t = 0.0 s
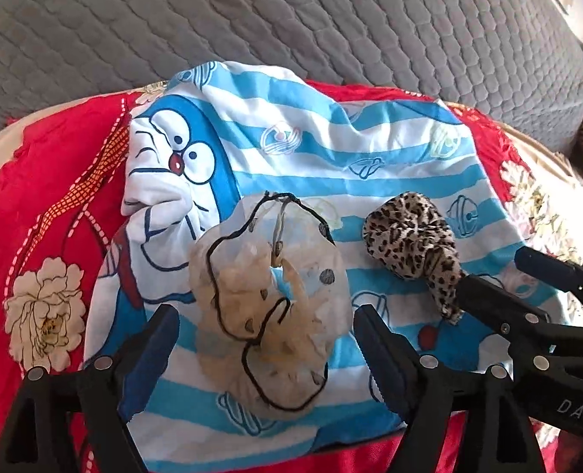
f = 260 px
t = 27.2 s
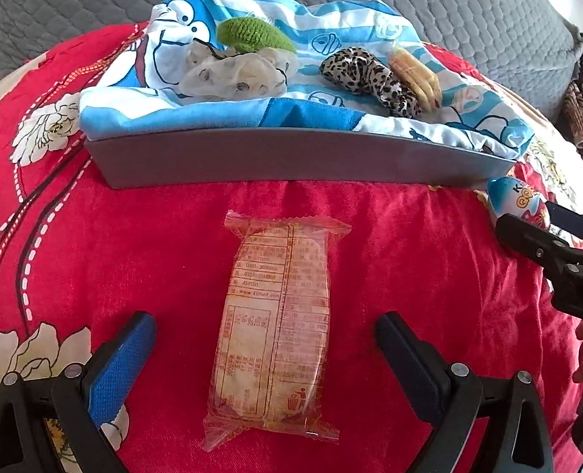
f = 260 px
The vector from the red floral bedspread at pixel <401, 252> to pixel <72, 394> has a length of 0.153 m.
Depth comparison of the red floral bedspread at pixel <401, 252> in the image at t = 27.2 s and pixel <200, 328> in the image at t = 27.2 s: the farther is the red floral bedspread at pixel <401, 252> in the image at t = 27.2 s.
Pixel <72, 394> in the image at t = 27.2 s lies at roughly 0.045 m from the camera.
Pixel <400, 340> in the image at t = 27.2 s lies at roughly 0.088 m from the camera.
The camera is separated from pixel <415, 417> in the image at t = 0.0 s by 0.053 m.
